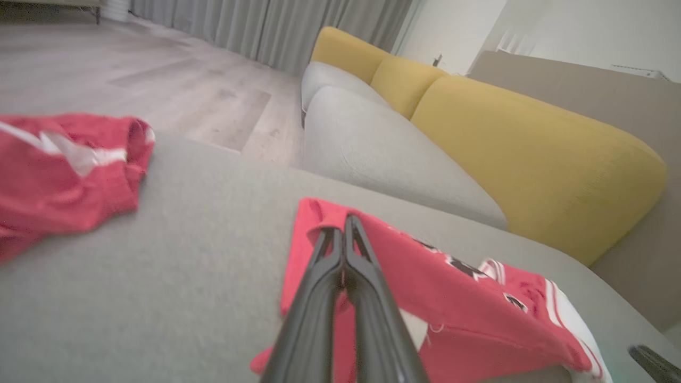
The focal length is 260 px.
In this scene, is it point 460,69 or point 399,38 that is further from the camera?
point 399,38

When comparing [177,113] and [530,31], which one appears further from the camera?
[530,31]

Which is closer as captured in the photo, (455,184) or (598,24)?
(455,184)

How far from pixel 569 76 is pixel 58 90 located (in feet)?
6.981

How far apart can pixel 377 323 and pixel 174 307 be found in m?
0.159

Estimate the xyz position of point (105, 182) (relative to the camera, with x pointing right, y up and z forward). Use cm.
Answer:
(-18.5, 1.8, 19.7)

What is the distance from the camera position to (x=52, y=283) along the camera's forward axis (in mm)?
148

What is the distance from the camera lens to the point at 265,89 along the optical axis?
7.266ft

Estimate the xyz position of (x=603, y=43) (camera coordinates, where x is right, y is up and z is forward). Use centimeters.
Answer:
(129.3, 79.9, 119.7)

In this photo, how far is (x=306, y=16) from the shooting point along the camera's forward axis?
3001mm

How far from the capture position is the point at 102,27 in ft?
6.356

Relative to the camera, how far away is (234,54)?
302.1cm

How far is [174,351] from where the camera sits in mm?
147

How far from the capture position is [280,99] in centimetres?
213.3

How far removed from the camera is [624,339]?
1.161 feet

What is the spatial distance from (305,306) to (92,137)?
28.2 cm

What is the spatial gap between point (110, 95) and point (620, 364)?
175.4cm

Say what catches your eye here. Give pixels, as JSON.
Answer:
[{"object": "red cloth", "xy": [425, 288]}]
